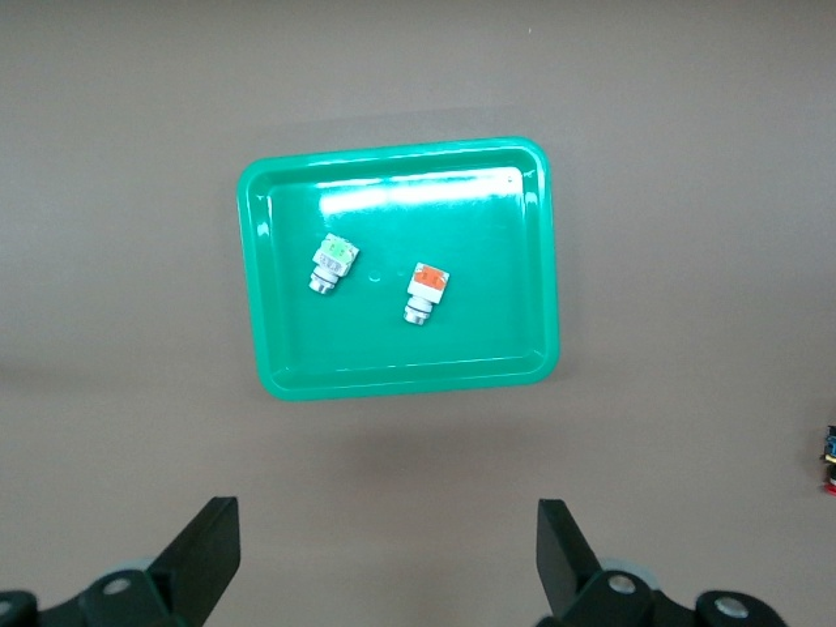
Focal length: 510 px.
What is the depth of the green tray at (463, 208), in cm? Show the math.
Physical span ≈ 33.3 cm
Edges: (247, 283), (554, 256)
Span in the image = √((554 - 247)² + (283 - 256)²) = 308 px
Depth = focal length · physical span / span in the image = 510 · 33.3 / 308 = 55.1 cm
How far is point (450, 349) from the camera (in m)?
0.58
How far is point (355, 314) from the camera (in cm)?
57.9
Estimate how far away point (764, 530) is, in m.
0.60
